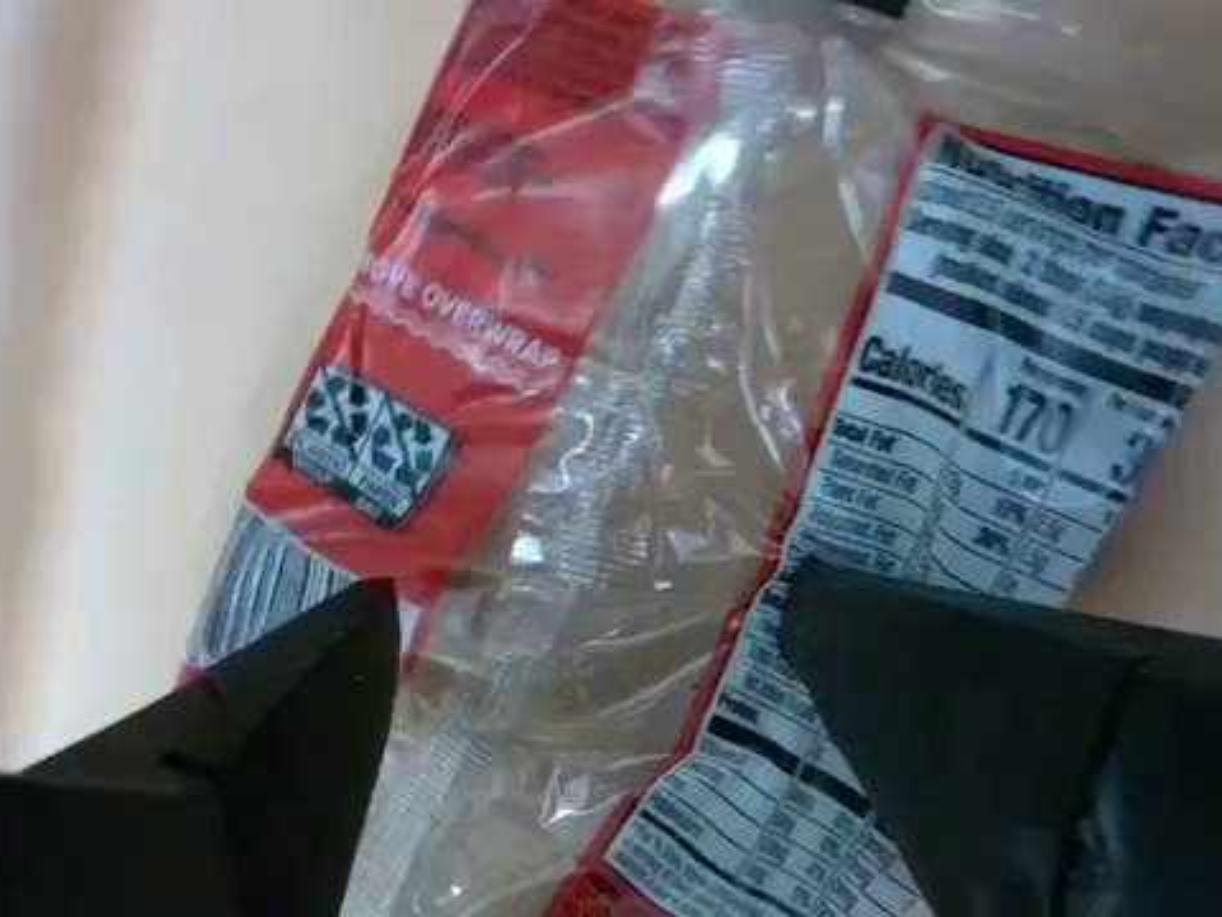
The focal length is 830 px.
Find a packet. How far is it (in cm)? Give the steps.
Pixel: (798, 301)
Edges: (271, 458), (1149, 458)
Span in pixels = 1149 - 271 = 878 px
Actual span ≈ 10.9 cm
Distance = focal length * actual span / span in pixels = 830 * 10.9 / 878 = 10.3 cm
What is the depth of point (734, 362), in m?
0.102
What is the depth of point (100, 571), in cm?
14.6
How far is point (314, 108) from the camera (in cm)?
11.5
